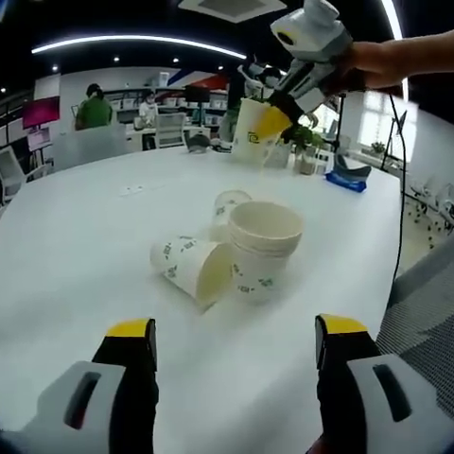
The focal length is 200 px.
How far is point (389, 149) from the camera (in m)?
2.201
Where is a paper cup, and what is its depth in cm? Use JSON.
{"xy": [196, 265], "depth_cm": 19.5}
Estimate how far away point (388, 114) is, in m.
3.294
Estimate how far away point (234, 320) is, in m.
0.204
